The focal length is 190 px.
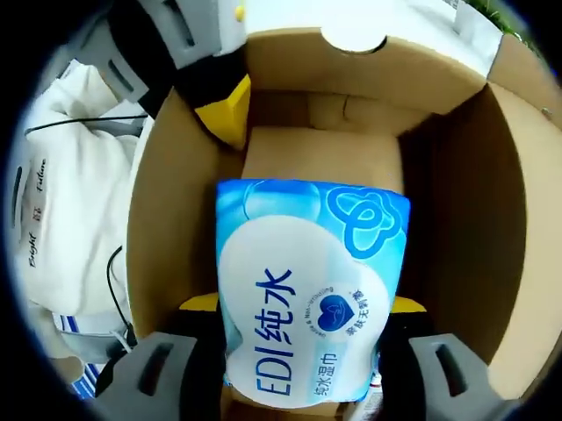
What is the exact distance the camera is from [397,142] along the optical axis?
0.124m

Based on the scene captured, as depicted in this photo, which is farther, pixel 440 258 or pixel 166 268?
pixel 440 258

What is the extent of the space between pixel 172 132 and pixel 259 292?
76mm

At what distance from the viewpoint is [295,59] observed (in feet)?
0.208

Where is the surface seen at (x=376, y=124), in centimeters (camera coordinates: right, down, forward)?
(5.7, -6.4, 11.0)

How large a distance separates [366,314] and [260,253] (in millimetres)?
47

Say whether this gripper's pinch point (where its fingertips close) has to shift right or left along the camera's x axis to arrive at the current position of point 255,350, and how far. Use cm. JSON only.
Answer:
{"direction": "left", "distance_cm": 2.9}

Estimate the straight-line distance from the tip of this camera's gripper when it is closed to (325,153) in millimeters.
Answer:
101

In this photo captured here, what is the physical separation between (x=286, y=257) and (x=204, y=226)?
0.196 feet

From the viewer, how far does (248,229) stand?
6.8cm

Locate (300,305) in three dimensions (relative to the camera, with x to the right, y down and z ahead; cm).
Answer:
(0.2, 3.4, 6.2)

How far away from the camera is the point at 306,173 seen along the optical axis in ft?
0.430

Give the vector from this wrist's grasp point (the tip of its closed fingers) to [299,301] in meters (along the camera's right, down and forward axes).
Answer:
(-0.010, -0.023, -0.065)

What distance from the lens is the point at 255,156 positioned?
0.450 feet

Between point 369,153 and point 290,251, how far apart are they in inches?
4.05

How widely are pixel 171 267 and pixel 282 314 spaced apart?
0.185 feet

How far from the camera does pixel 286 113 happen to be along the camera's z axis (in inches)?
4.55

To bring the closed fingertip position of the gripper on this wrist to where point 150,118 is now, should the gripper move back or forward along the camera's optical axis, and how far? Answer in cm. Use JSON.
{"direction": "forward", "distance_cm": 4.0}

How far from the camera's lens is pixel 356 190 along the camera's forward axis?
0.071 meters

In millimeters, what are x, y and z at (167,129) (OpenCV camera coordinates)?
(-53, -35, 57)

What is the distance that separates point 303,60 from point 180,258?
0.114m

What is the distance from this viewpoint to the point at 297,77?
0.250 ft

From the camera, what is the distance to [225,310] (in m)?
0.065

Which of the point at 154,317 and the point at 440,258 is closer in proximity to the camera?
the point at 154,317
